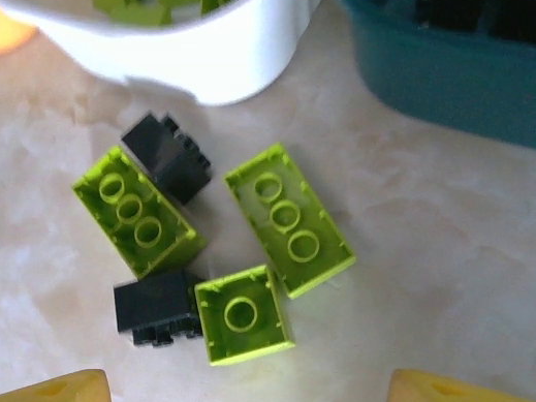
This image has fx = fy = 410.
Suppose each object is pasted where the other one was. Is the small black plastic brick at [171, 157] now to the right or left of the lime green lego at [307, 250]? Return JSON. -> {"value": "right"}
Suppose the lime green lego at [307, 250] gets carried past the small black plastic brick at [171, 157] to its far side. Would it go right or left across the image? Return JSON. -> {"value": "left"}
